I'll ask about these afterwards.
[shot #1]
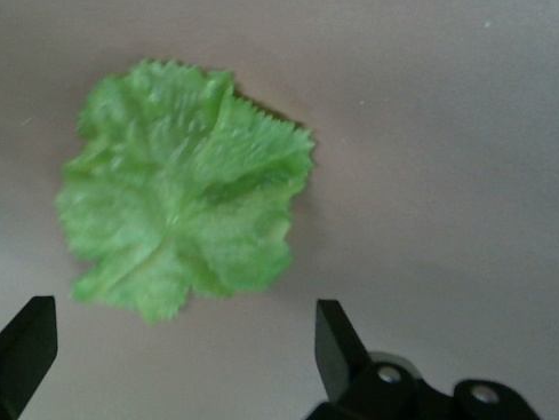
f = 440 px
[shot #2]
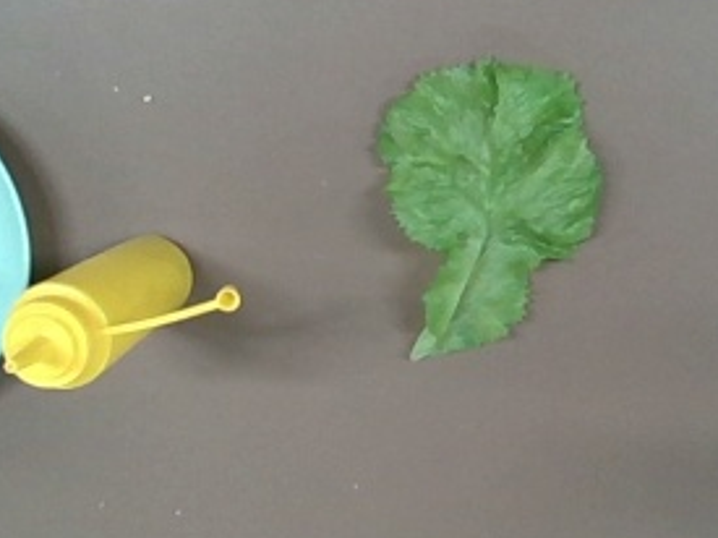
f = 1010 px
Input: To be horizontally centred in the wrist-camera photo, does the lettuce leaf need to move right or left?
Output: left
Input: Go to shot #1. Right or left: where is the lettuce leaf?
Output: left
